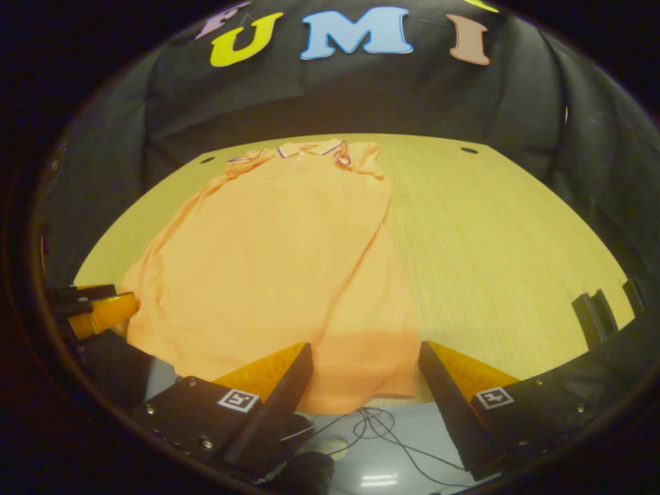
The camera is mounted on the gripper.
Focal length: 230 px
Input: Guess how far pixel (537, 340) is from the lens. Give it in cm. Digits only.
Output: 11.5
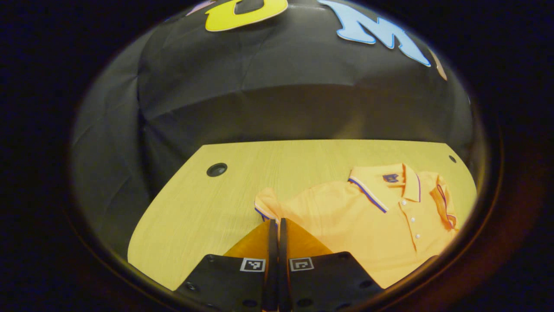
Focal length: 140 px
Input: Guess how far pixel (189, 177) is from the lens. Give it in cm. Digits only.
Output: 29.6
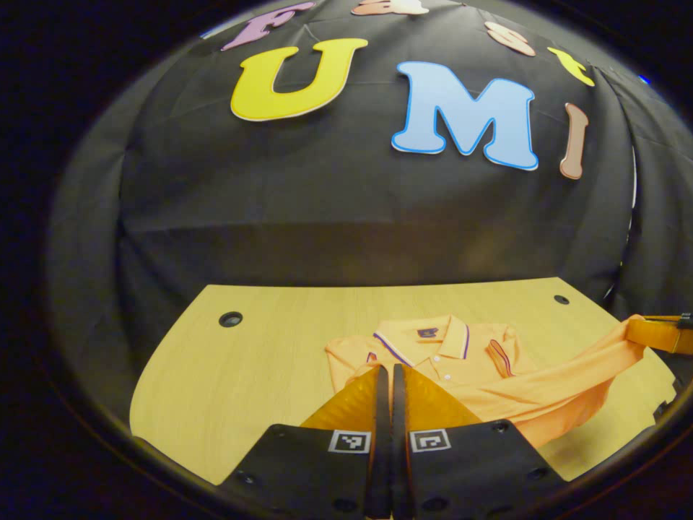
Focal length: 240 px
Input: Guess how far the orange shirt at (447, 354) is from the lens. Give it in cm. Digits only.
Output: 33.4
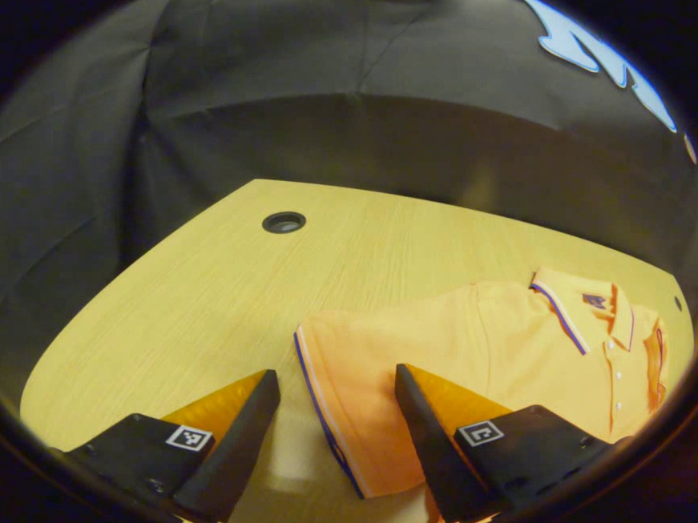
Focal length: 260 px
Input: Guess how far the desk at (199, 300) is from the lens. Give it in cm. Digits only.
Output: 19.4
